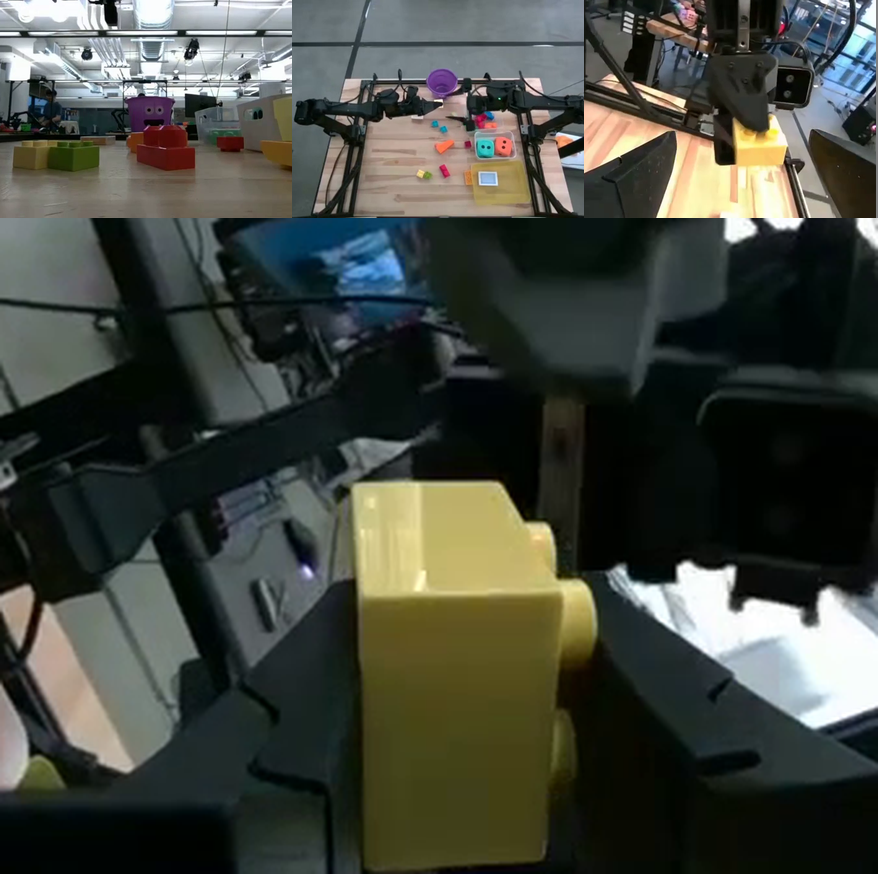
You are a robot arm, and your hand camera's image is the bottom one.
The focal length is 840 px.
<question>In the real world, how wide is the yellow block located at (447, 670)? A rough figure will do. Spell it out.</question>
<answer>Nineteen millimetres</answer>
<question>What does the yellow block located at (447, 670) measure lengthwise? A rough figure will do. Spell it out.</question>
<answer>Forty-two millimetres</answer>
